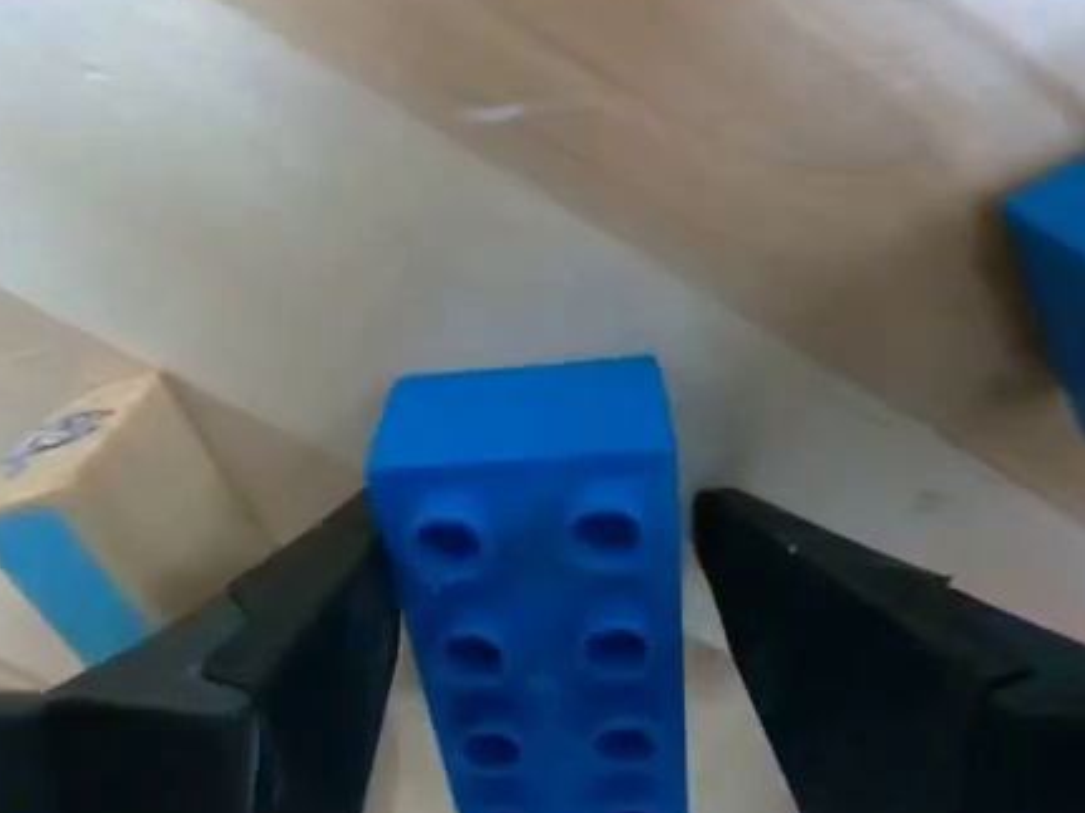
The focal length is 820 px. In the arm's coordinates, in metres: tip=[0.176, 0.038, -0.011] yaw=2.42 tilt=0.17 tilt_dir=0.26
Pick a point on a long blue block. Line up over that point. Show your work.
Long blue block: at (529, 605)
Spot straight below the gripper: (574, 522)
Offset right in the image ≈ -0.005 m
Offset up in the image ≈ 0.004 m
Image right, in the arm's axes = (cos(yaw), sin(yaw)) = (cos(2.42), sin(2.42)) = (-0.751, 0.661)
Image up, in the arm's axes = (-sin(yaw), cos(yaw)) = (-0.661, -0.751)
Move = offset right · image right + offset up · image up = -0.005 · (-0.751, 0.661) + 0.004 · (-0.661, -0.751) = (0.001, -0.006) m
New position = tip + move = (0.176, 0.038) + (0.001, -0.006) = (0.177, 0.032) m
Distance to move = √(0.001² + (-0.006)²) = 0.006 m
Lined up to begin with (within 0.02 m)? 0.006 < 0.02, so yes
